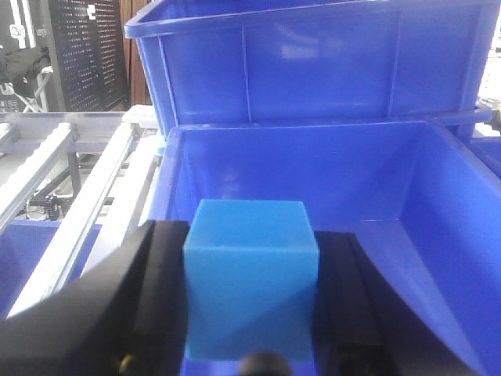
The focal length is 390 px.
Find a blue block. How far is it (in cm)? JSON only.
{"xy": [251, 251], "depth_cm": 9.7}
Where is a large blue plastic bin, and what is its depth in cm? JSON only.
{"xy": [401, 184], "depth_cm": 55.3}
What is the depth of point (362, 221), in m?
0.585
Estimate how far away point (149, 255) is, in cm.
9.9
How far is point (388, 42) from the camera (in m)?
0.483
